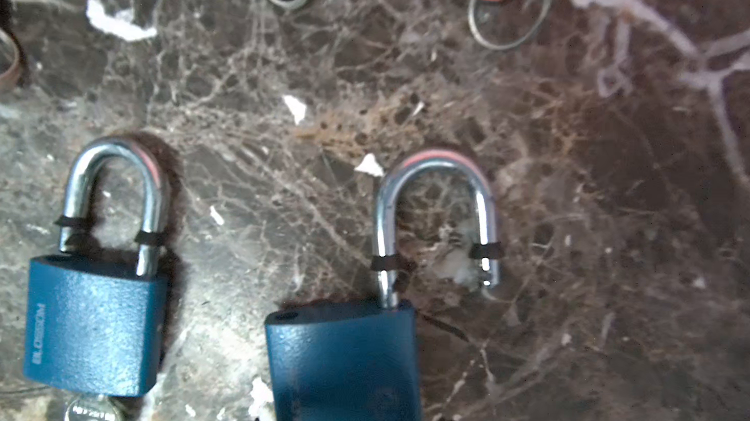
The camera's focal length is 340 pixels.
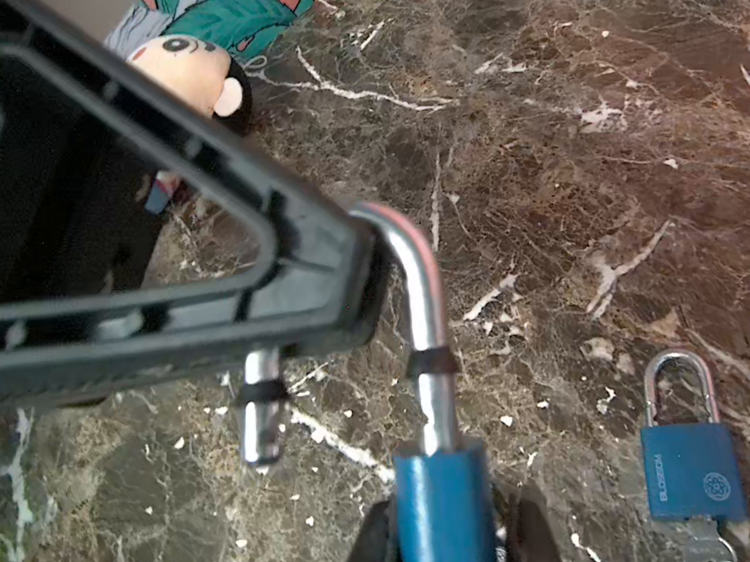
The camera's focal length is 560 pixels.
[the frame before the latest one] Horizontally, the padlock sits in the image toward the left.
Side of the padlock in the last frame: right.
